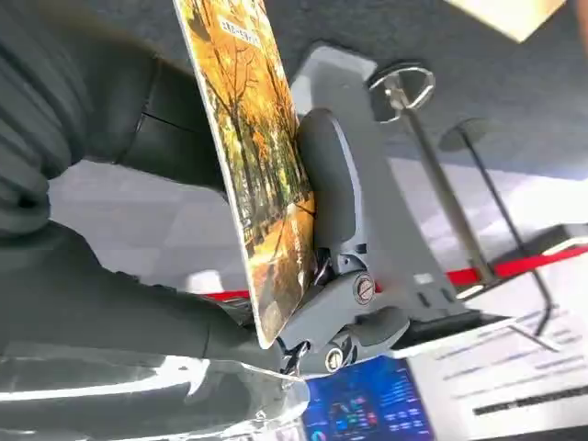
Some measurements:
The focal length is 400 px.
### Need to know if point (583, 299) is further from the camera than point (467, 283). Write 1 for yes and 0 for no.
1

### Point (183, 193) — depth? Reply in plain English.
The depth of point (183, 193) is 1.95 m.

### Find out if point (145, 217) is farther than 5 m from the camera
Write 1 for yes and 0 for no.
0

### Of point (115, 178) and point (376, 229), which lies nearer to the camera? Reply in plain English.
Of point (115, 178) and point (376, 229), nearest the camera position is point (376, 229).

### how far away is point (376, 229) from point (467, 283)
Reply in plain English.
Straight-line distance, point (467, 283) to point (376, 229): 0.43 m.

